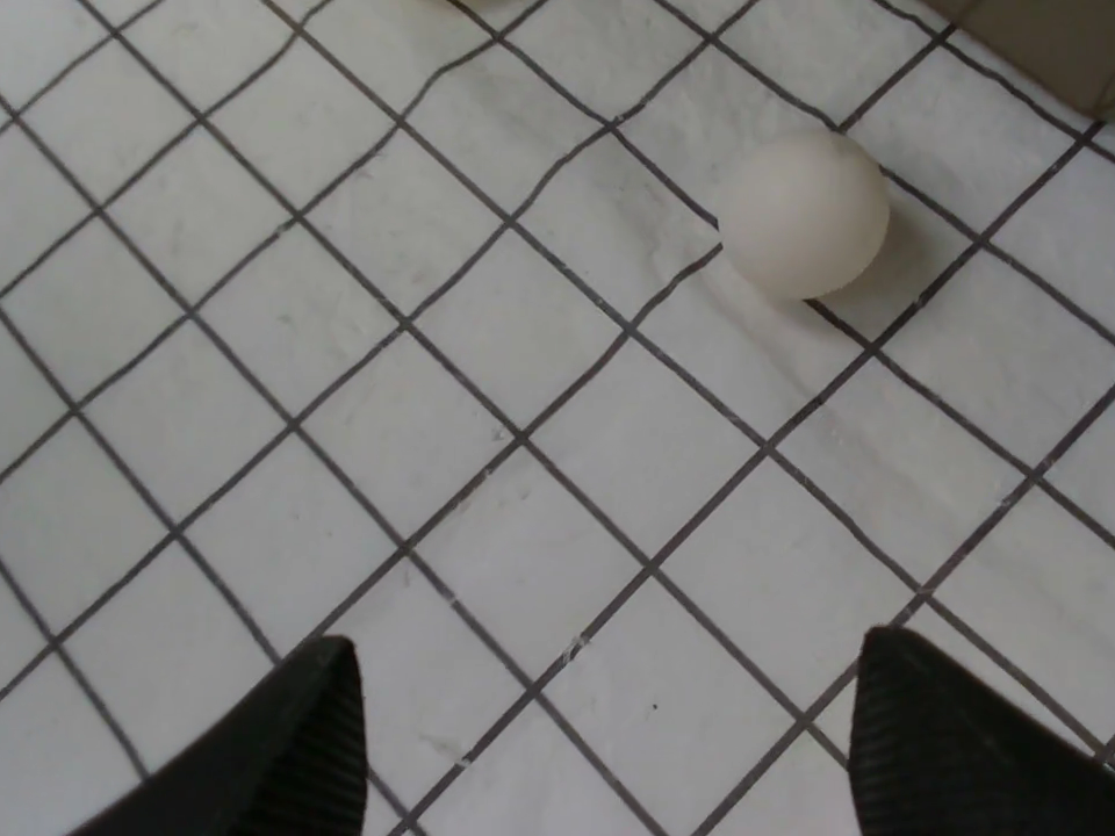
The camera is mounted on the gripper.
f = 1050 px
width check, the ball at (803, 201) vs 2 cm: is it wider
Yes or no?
Yes.
